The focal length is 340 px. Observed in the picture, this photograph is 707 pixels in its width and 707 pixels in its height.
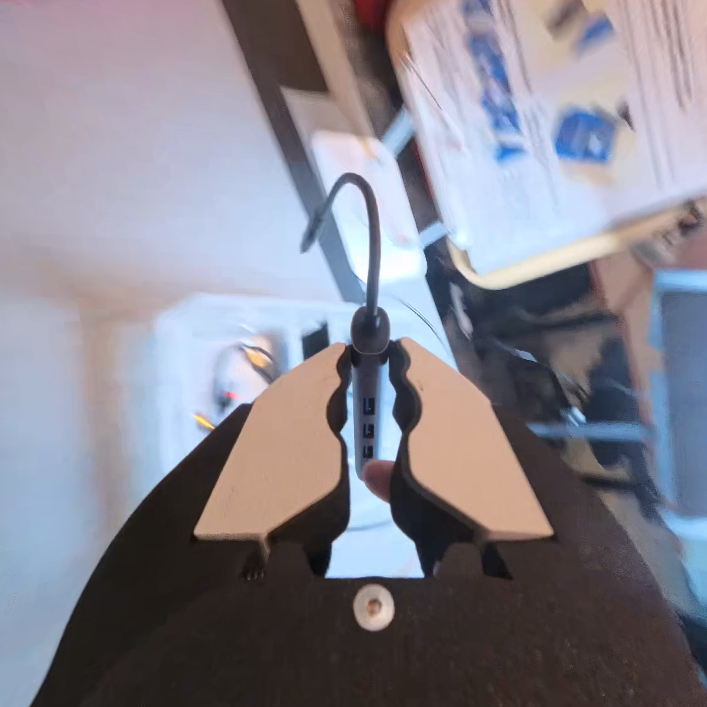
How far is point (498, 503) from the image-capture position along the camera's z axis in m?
0.065

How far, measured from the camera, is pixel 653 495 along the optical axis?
4.867 ft

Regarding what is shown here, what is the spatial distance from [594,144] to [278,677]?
465mm

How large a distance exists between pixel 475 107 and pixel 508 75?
40 mm

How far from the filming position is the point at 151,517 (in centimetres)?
6.7

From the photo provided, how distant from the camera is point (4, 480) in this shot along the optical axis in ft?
0.899

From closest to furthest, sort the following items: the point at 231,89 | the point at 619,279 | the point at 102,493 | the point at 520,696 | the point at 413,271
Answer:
the point at 520,696, the point at 102,493, the point at 231,89, the point at 413,271, the point at 619,279

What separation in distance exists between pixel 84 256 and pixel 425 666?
39.9 centimetres

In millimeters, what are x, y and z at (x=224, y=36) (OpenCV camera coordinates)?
(-153, -385, 448)

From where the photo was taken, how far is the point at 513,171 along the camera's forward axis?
37.5 cm

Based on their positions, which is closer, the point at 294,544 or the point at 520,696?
the point at 520,696

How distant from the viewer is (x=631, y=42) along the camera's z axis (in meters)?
0.311

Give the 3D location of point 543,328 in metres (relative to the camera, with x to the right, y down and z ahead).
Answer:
(1.086, -0.128, 1.845)

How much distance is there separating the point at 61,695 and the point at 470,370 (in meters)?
1.948

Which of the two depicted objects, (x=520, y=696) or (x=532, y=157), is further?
(x=532, y=157)

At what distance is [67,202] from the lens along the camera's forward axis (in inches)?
12.91

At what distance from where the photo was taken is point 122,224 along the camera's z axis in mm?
350

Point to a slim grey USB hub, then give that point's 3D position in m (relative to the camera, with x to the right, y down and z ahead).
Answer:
[367, 401], at (0.008, 0.022, 0.150)
